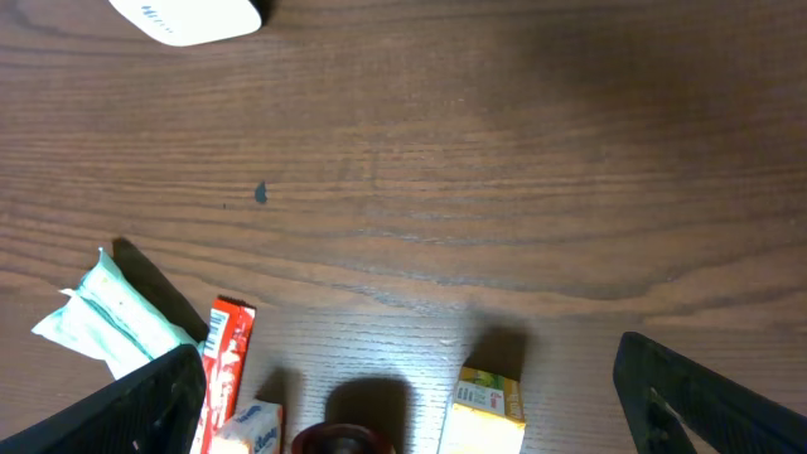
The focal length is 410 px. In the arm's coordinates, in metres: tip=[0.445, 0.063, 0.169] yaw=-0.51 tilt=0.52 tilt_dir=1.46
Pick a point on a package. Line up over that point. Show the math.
Package: at (483, 424)
Going straight down, the gripper lands at: (458, 291)
Offset right in the image ≈ 0.017 m
Offset up in the image ≈ -0.061 m
Image right, in the arm's axes = (cos(yaw), sin(yaw)) = (cos(-0.51), sin(-0.51)) = (0.873, -0.488)
Image up, in the arm's axes = (-sin(yaw), cos(yaw)) = (0.488, 0.873)
Move = offset right * image right + offset up * image up = 0.017 * (0.873, -0.488) + (-0.061) * (0.488, 0.873) = (-0.015, -0.062) m
New position = tip + move = (0.445, 0.063) + (-0.015, -0.062) = (0.430, 0.001) m
Distance to move = sqrt((-0.015)^2 + (-0.062)^2) = 0.064 m
Lined up before the move (within 0.02 m)? 0.064 >= 0.02, so no
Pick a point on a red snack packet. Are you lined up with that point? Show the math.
Red snack packet: at (231, 315)
Going straight down, the gripper lands at: (458, 291)
Offset right in the image ≈ -0.165 m
Offset up in the image ≈ -0.022 m
Image right, in the arm's axes = (cos(yaw), sin(yaw)) = (cos(-0.51), sin(-0.51)) = (0.873, -0.488)
Image up, in the arm's axes = (-sin(yaw), cos(yaw)) = (0.488, 0.873)
Move = offset right * image right + offset up * image up = -0.165 * (0.873, -0.488) + (-0.022) * (0.488, 0.873) = (-0.155, 0.061) m
New position = tip + move = (0.445, 0.063) + (-0.155, 0.061) = (0.290, 0.124) m
Distance to move = sqrt((-0.155)^2 + 0.061^2) = 0.167 m
Lined up (within 0.02 m)? 0.167 >= 0.02, so no
